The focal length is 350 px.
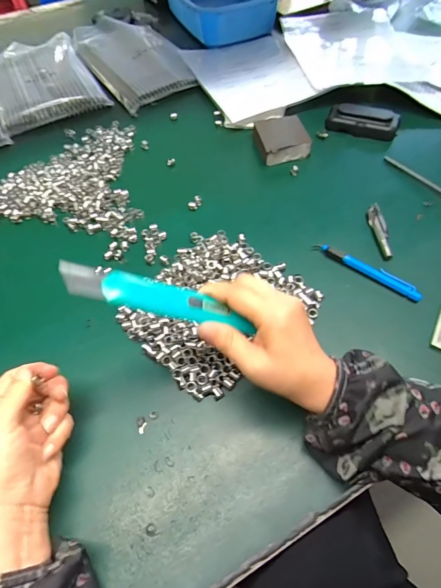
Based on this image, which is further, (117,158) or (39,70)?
(39,70)

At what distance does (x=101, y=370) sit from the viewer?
0.346 m

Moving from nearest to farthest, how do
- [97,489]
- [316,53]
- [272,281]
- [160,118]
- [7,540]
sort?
[7,540], [97,489], [272,281], [160,118], [316,53]

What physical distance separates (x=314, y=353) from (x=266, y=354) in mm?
37

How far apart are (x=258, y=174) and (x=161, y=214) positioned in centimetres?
16.7

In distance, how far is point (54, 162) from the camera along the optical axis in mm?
530

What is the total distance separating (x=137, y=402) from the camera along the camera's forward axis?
32.5 cm

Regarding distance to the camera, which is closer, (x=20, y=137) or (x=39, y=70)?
(x=20, y=137)

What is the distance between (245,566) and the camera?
0.256 metres

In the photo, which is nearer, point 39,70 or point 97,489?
point 97,489

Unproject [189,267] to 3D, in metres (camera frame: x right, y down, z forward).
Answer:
(-0.035, -0.029, 0.390)

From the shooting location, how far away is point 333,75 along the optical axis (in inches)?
35.60

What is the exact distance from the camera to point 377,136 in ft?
1.737

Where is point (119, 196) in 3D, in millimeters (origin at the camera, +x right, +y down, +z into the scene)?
(-141, -136, 480)

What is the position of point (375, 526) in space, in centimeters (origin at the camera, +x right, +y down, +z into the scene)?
(16.1, 24.0, 35.7)

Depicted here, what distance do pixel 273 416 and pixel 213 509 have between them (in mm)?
89

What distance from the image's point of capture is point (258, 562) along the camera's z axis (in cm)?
25.8

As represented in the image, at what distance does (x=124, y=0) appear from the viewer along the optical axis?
93.5cm

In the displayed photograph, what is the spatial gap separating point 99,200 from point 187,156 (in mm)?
162

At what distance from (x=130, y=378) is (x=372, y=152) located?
0.478 m

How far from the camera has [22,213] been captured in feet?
1.552

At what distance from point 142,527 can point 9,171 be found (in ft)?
1.695

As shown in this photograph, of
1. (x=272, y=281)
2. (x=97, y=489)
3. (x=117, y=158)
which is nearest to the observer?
(x=97, y=489)
